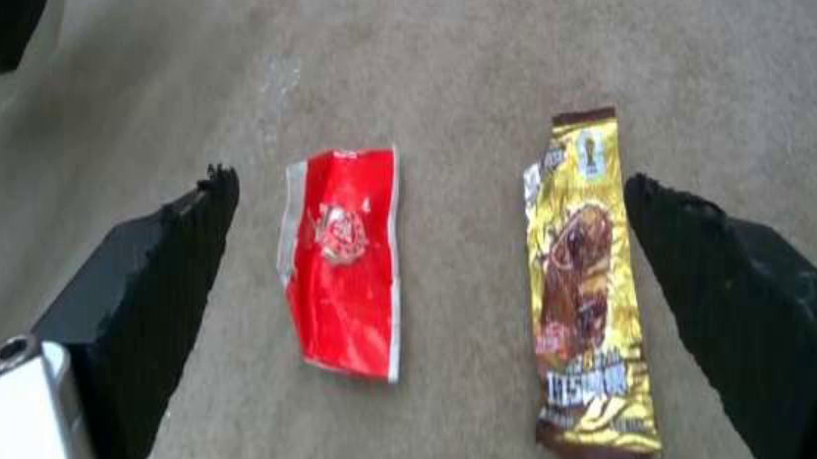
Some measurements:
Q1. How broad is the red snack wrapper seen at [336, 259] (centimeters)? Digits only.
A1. 9.5

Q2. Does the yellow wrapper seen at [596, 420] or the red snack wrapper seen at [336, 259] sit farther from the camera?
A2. red snack wrapper

